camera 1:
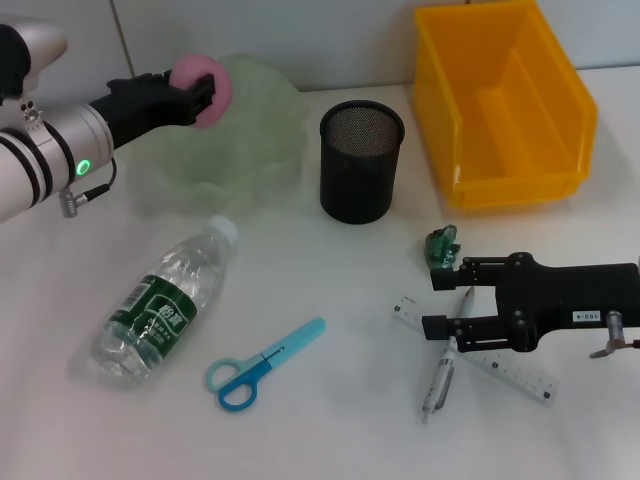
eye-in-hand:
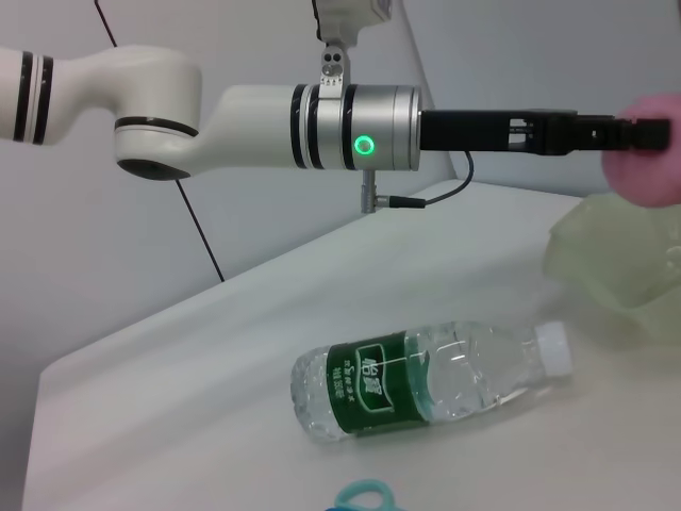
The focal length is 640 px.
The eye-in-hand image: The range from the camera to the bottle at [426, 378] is 39.5 cm.
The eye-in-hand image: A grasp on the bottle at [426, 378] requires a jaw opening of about 6.0 cm.
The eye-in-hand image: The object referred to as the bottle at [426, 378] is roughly 17.6 cm long.
